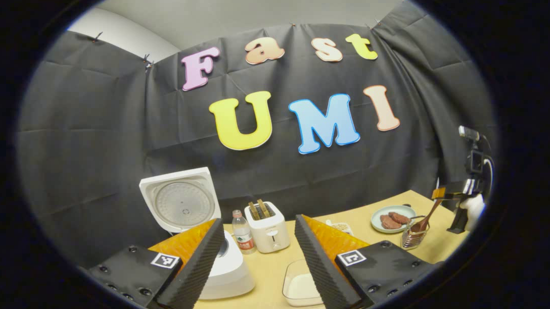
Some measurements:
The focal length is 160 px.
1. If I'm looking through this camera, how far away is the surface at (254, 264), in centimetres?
50.0
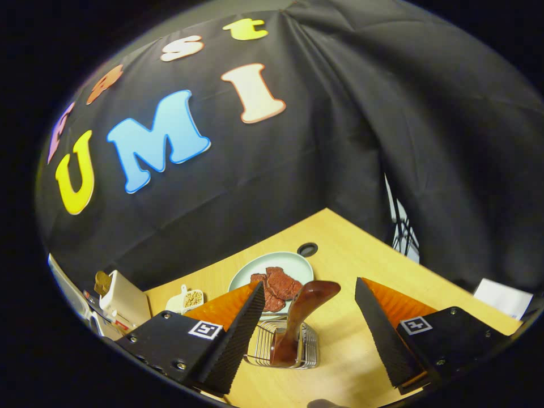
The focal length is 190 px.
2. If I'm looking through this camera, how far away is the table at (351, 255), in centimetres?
33.6
